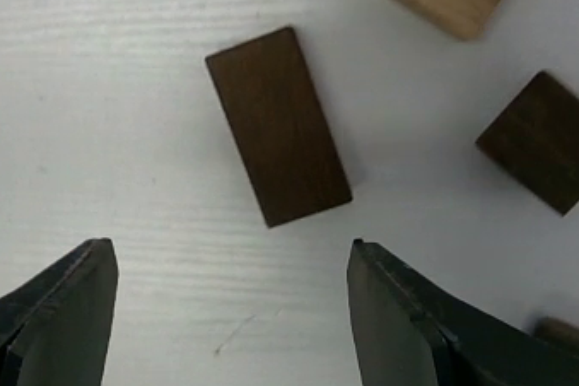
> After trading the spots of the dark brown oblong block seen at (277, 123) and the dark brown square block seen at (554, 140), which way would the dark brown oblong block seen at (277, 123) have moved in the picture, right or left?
right
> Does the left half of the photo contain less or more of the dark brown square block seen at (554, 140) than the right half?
less
